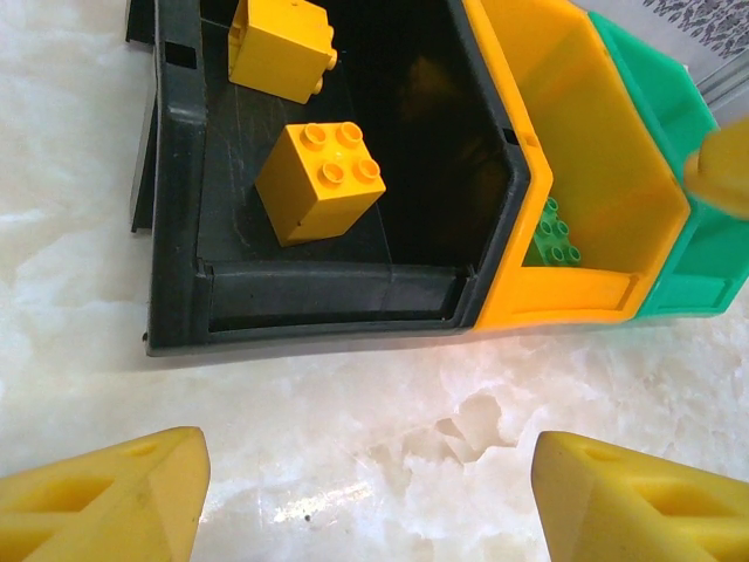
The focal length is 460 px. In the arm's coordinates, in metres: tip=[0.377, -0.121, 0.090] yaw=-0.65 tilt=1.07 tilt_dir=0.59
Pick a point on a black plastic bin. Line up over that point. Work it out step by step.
Black plastic bin: at (412, 269)
Spot straight below the gripper: (250, 487)
Offset right in the image ≈ 0.034 m
Offset up in the image ≈ 0.070 m
Image right, in the arm's axes = (cos(yaw), sin(yaw)) = (cos(-0.65), sin(-0.65)) = (0.796, -0.605)
Image up, in the arm's axes = (-sin(yaw), cos(yaw)) = (0.605, 0.796)
Move = offset right * image right + offset up * image up = 0.034 * (0.796, -0.605) + 0.070 * (0.605, 0.796) = (0.069, 0.035) m
Target = tip + move = (0.377, -0.121) + (0.069, 0.035) = (0.446, -0.086) m
Length of the move = sqrt(0.069^2 + 0.035^2) = 0.077 m
Already lined up (within 0.02 m)? 0.077 >= 0.02, so no
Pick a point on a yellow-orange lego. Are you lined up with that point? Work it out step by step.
Yellow-orange lego: at (318, 182)
Spot straight below the gripper: (250, 487)
Offset right in the image ≈ -0.003 m
Offset up in the image ≈ 0.095 m
Image right, in the arm's axes = (cos(yaw), sin(yaw)) = (cos(-0.65), sin(-0.65)) = (0.796, -0.605)
Image up, in the arm's axes = (-sin(yaw), cos(yaw)) = (0.605, 0.796)
Move = offset right * image right + offset up * image up = -0.003 * (0.796, -0.605) + 0.095 * (0.605, 0.796) = (0.055, 0.077) m
Target = tip + move = (0.377, -0.121) + (0.055, 0.077) = (0.432, -0.044) m
Length of the move = sqrt(0.055^2 + 0.077^2) = 0.095 m
Lined up (within 0.02 m)? 0.095 >= 0.02, so no
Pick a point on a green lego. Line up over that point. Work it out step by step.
Green lego: at (550, 248)
Spot straight below the gripper: (250, 487)
Offset right in the image ≈ 0.140 m
Offset up in the image ≈ 0.127 m
Image right, in the arm's axes = (cos(yaw), sin(yaw)) = (cos(-0.65), sin(-0.65)) = (0.796, -0.605)
Image up, in the arm's axes = (-sin(yaw), cos(yaw)) = (0.605, 0.796)
Move = offset right * image right + offset up * image up = 0.140 * (0.796, -0.605) + 0.127 * (0.605, 0.796) = (0.188, 0.016) m
Target = tip + move = (0.377, -0.121) + (0.188, 0.016) = (0.565, -0.105) m
Length of the move = sqrt(0.188^2 + 0.016^2) = 0.189 m
Already lined up (within 0.02 m)? 0.189 >= 0.02, so no
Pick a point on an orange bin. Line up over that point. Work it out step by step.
Orange bin: at (614, 187)
Spot straight below the gripper: (250, 487)
Offset right in the image ≈ 0.162 m
Offset up in the image ≈ 0.156 m
Image right, in the arm's axes = (cos(yaw), sin(yaw)) = (cos(-0.65), sin(-0.65)) = (0.796, -0.605)
Image up, in the arm's axes = (-sin(yaw), cos(yaw)) = (0.605, 0.796)
Move = offset right * image right + offset up * image up = 0.162 * (0.796, -0.605) + 0.156 * (0.605, 0.796) = (0.223, 0.026) m
Target = tip + move = (0.377, -0.121) + (0.223, 0.026) = (0.600, -0.095) m
Length of the move = sqrt(0.223^2 + 0.026^2) = 0.225 m
Already lined up (within 0.02 m)? 0.225 >= 0.02, so no
